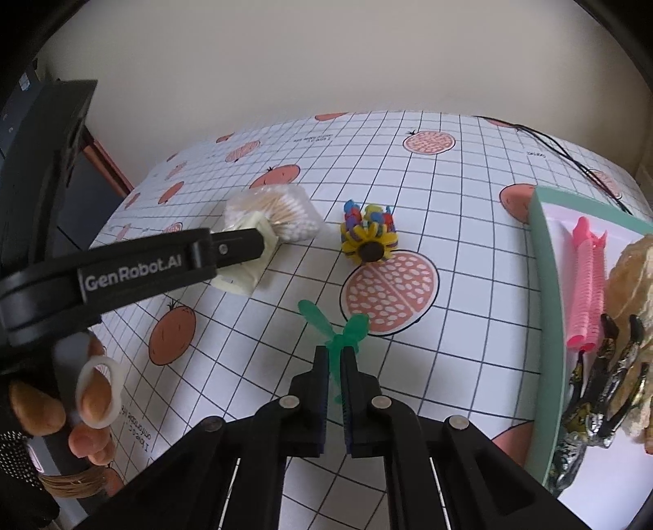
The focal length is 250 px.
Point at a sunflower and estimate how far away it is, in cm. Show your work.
Position in the image: (372, 244)
Opposite edges: (341, 244), (397, 241)
Size in pixels = sqrt((397 - 341)^2 + (244 - 241)^2) = 56 px
Physical size ≈ 3.7 cm
Distance from the camera = focal length * physical size / size in pixels = 250 * 3.7 / 56 = 16.5 cm
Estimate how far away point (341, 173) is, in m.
0.257
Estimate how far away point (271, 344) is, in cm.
17.0
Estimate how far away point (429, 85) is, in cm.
30.7
